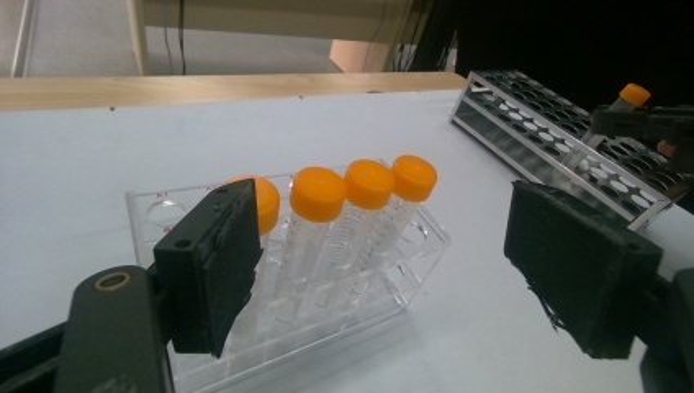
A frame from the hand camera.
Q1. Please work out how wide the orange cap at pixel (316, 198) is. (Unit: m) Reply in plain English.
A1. For the orange cap at pixel (316, 198), the width is 0.02 meters.

